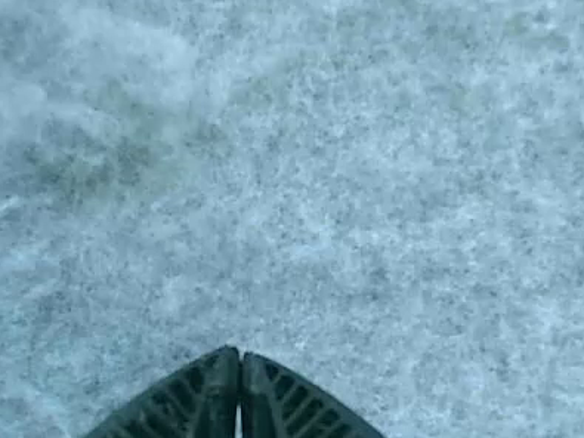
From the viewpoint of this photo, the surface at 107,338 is 0.14 m away.
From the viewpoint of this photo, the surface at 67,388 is 0.13 m away.
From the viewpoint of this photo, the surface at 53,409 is 0.13 m away.
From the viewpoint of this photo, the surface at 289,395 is 0.11 m away.
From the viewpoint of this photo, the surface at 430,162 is 0.14 m away.
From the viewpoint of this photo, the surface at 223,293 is 0.14 m away.
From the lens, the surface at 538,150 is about 0.14 m away.
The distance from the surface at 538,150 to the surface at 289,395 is 0.08 m.
